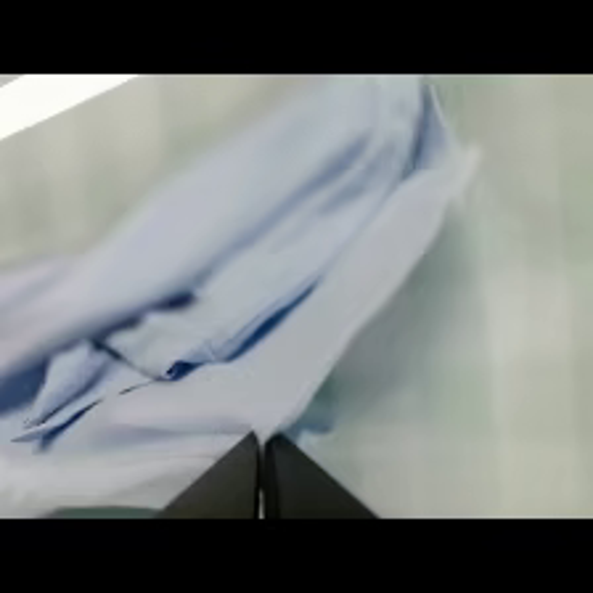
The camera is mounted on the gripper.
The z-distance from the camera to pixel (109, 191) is 452 millimetres.
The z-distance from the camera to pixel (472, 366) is 336 millimetres.
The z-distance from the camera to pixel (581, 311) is 309 millimetres.
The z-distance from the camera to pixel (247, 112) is 393 millimetres.
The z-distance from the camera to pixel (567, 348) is 313 millimetres.
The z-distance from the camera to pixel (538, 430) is 322 millimetres.
